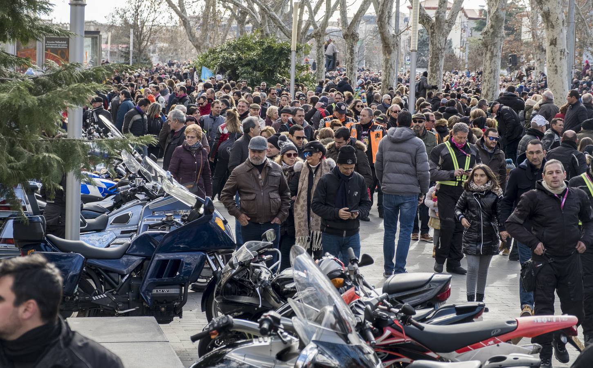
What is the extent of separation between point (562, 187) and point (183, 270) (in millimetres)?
3328

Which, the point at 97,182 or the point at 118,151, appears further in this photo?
the point at 97,182

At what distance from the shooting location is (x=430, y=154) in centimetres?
1045

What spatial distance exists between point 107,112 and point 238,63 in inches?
510

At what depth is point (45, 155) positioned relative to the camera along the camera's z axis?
464cm

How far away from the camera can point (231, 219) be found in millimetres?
12172

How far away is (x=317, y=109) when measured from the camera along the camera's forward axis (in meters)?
16.3

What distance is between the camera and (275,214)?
768 centimetres

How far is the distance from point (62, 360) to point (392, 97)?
22.1 meters

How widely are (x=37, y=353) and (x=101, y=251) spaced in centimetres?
352

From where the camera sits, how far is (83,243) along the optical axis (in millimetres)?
6062

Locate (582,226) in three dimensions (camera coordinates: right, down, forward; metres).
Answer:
(2.57, 0.38, 6.56)

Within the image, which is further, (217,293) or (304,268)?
(217,293)

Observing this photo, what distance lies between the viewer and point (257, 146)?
7527 mm

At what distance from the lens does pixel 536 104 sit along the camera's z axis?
58.1 ft

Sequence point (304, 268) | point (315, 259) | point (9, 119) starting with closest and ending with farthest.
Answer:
1. point (304, 268)
2. point (9, 119)
3. point (315, 259)

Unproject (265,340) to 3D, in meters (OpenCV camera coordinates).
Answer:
(-0.17, 0.85, 3.98)

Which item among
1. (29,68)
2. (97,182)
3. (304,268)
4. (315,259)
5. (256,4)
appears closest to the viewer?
(304,268)

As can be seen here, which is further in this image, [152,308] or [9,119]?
[152,308]

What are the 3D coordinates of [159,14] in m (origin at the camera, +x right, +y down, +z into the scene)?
(-11.09, -13.65, 59.00)

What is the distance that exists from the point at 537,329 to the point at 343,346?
1804mm

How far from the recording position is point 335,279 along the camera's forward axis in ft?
16.2

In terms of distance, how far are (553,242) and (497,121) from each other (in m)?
10.1
